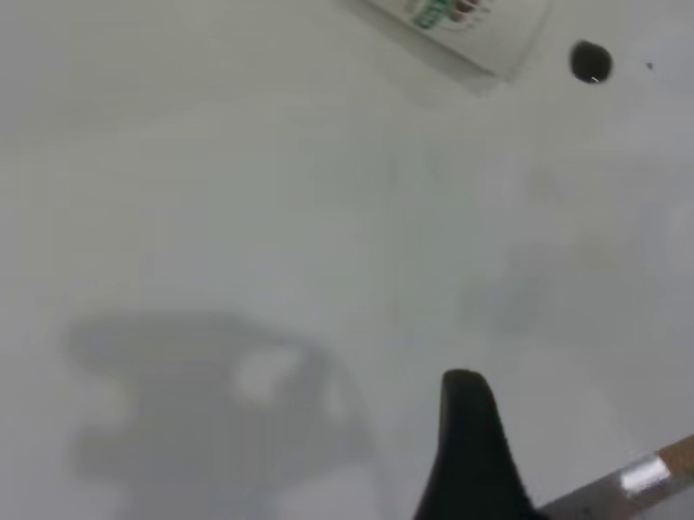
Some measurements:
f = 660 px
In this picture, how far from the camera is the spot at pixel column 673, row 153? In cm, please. 45.7 cm.
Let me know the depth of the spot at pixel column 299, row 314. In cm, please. 39.4 cm.
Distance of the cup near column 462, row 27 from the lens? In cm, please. 37.5 cm.
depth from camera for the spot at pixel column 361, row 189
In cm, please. 41.0 cm.
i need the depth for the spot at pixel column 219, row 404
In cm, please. 37.9 cm.
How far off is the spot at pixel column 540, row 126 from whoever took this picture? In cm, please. 44.0 cm.
